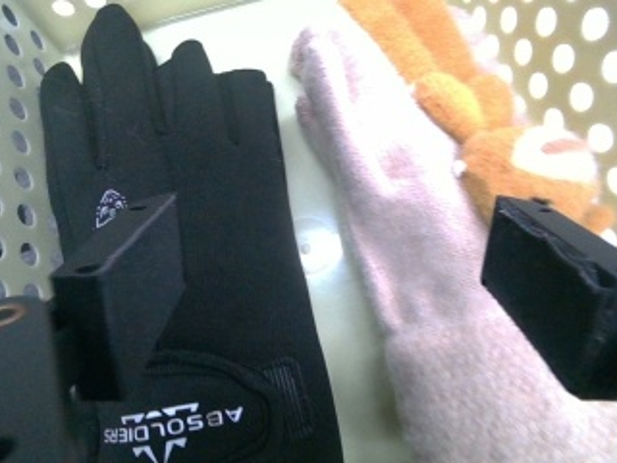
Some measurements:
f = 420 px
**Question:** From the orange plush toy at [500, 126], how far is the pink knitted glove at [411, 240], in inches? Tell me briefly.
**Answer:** About 2 inches apart.

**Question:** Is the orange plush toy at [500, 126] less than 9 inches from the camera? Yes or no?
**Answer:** Yes.

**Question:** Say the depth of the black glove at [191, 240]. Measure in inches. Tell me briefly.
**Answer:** 6 inches.

